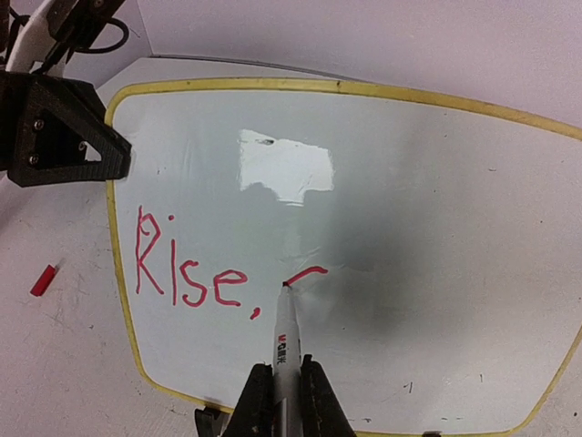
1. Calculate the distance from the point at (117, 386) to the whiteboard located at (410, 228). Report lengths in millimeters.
267 millimeters
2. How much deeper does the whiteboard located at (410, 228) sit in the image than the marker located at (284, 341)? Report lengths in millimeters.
31 millimeters
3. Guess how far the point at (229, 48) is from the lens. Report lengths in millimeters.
605 millimeters
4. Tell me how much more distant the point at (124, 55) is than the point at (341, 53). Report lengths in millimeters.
119 millimeters
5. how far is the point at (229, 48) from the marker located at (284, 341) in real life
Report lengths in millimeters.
662 millimeters
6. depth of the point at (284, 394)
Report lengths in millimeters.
76 millimeters
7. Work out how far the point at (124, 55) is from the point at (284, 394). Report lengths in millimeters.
814 millimeters
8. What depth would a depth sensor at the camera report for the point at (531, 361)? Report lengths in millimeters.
139 millimeters
